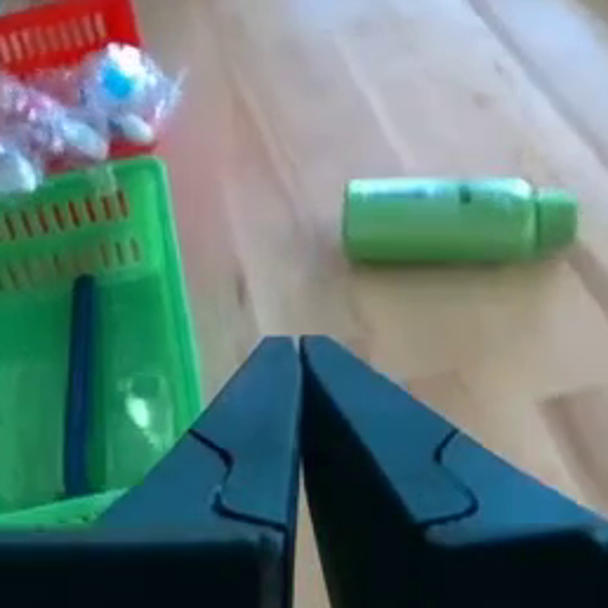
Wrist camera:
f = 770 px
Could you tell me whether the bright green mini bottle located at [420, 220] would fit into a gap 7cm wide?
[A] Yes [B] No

A

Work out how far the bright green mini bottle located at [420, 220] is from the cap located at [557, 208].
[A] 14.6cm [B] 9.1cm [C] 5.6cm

C

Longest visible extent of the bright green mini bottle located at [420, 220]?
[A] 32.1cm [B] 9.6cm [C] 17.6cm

B

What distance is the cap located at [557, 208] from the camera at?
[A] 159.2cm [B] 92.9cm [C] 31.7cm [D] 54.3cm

C

